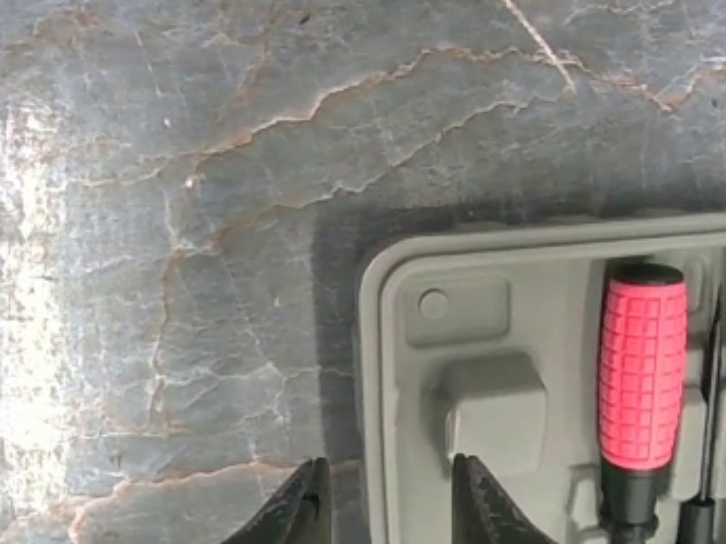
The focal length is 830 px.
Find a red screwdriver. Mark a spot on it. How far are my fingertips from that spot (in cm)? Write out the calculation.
Where the fingertips would meet: at (389, 485), depth ≈ 14.9 cm
Red screwdriver: at (644, 332), depth ≈ 21.8 cm
Ahead = object depth - fingertip depth = 21.8 - 14.9 = 6.9 cm
Right of the fingertips ≈ 6.6 cm
Down from the fingertips ≈ -3.1 cm
Total distance = √(ahead² + right² + down²) = √(6.9² + 6.6² + (-3.1)²) = 10.0 cm
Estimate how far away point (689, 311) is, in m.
0.23
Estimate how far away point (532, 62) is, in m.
0.21
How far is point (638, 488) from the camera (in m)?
0.23
